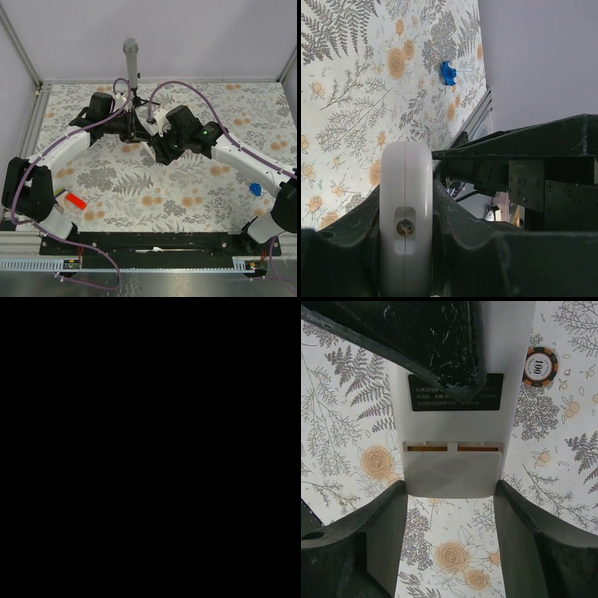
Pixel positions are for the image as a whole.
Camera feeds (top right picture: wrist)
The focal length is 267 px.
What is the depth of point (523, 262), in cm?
3.4
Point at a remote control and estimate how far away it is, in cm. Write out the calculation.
Position in the image: (405, 180)
Endpoints: (379, 219), (432, 219)
Span in the image = 432 - 379 = 53 px
Real span ≈ 1.6 cm
Distance from the camera = focal length × real span / span in the image = 267 × 1.6 / 53 = 8.1 cm
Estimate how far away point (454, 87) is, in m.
0.597
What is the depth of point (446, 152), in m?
0.196
